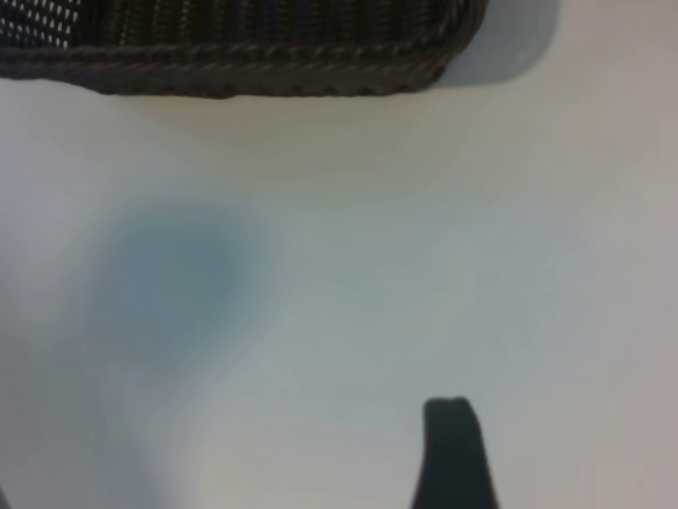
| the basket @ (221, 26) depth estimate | 40 cm. |
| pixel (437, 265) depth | 35 cm. |
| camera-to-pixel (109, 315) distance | 38 cm. |
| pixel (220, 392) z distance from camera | 35 cm. |
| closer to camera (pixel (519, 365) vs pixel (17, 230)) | Pixel (519, 365). |
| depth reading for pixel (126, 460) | 35 cm. |
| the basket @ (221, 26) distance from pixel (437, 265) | 21 cm. |
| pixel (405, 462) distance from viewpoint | 32 cm. |
